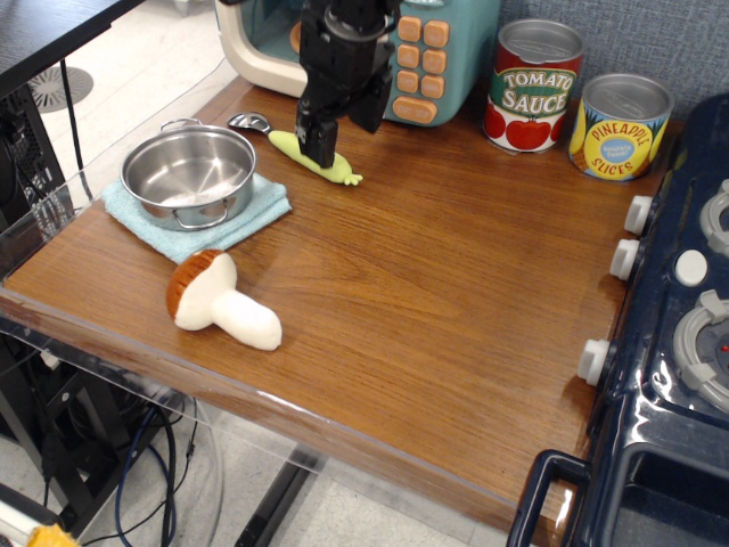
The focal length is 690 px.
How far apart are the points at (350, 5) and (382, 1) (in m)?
0.020
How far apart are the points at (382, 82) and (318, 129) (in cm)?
7.1
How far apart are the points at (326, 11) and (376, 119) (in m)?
0.105
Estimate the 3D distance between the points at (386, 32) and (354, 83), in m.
0.041
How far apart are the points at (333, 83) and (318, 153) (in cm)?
5.4
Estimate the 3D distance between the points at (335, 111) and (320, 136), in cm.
2.5
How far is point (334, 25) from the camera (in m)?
0.442
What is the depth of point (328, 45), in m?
0.455
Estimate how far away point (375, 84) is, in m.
0.511
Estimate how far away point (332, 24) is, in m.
0.442
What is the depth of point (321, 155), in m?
0.495
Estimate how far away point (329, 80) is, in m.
0.477
